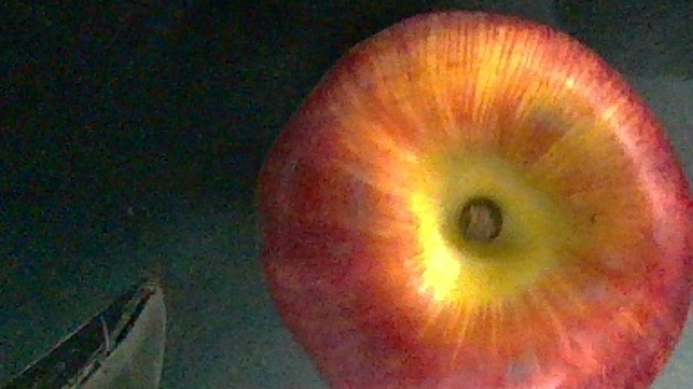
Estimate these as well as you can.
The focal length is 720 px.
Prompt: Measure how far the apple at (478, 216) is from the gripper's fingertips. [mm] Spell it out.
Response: Seventeen millimetres.

